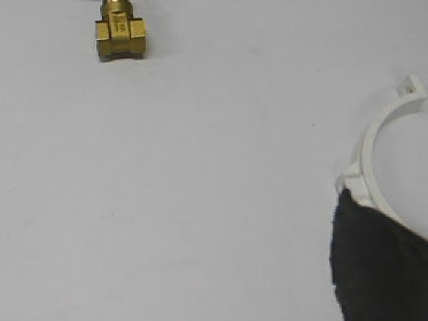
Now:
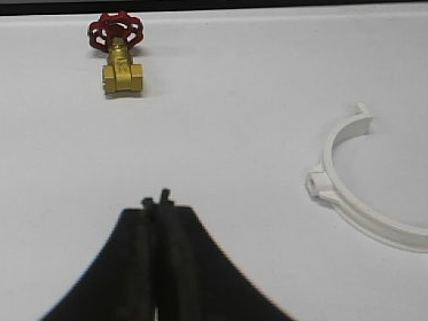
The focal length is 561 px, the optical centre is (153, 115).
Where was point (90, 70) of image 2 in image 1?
[80, 18]
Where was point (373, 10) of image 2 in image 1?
out of view
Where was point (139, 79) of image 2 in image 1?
[140, 39]
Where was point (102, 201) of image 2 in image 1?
[93, 210]
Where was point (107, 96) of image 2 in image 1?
[101, 59]
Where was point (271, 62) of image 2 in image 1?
[306, 4]
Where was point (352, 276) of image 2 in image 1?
hidden
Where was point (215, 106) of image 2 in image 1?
[233, 71]
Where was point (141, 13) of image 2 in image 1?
out of view
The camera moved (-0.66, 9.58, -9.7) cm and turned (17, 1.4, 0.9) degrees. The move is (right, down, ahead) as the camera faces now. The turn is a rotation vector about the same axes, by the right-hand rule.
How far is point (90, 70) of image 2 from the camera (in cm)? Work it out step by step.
In image 1: (80, 18)
Lens distortion: small
Without the rotation = (80, 18) rotated by (-17, -1.4, -0.9) degrees = (66, 187)
Shift in y = 187 - 70 = 117 px
Pixels from centre = 187 - 115 = 72 px
Depth = (focal length * move down - pixels from centre * move ahead) / shift = (561 * 9.58 - 72 * (-9.7)) / 117 = (5374.38 - (-698.4)) / 117 = 6072.78 / 117 = 51.9 cm
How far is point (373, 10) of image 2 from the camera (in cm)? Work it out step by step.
In image 1: out of view, so can't triangulate
Estimated depth: about 62.6 cm
